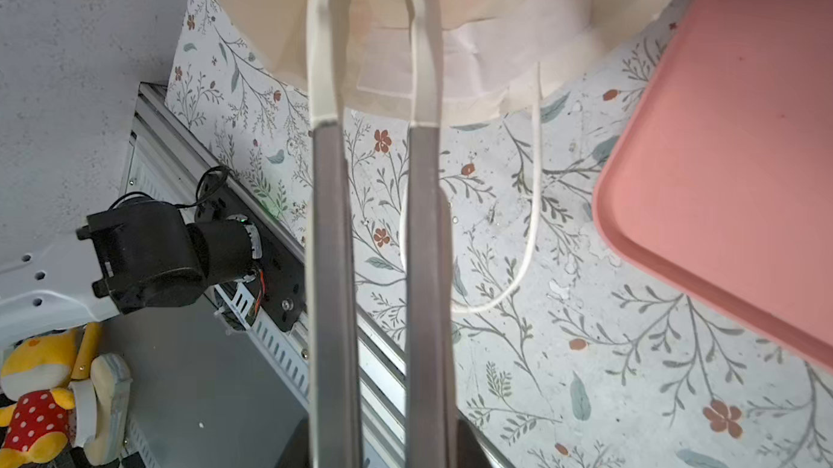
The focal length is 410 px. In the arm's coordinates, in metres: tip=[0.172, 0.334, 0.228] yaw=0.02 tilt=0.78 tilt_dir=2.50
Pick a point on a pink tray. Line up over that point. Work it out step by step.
Pink tray: pixel (782, 192)
Going straight down, the gripper lands at: (580, 287)
Error right in the picture: about 0.093 m
Error up in the picture: about 0.056 m
Picture right, in the arm's axes = (cos(yaw), sin(yaw)) = (cos(0.02), sin(0.02)) = (1.000, 0.020)
Picture up, in the arm's axes = (-sin(yaw), cos(yaw)) = (-0.020, 1.000)
Move = error right * picture right + error up * picture up = 0.093 * (1.000, 0.020) + 0.056 * (-0.020, 1.000) = (0.092, 0.058) m
Target = tip + move = (0.172, 0.334) + (0.092, 0.058) = (0.264, 0.392) m
Distance to move = sqrt(0.092^2 + 0.058^2) = 0.109 m
Lined up to begin with (within 0.02 m)? 0.109 >= 0.02, so no
